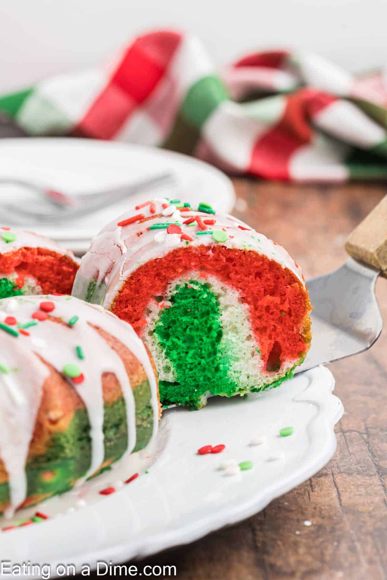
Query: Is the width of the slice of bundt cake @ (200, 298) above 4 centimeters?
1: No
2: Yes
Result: 2
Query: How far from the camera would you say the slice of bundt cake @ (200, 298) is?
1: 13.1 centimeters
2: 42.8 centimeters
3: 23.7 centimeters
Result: 2
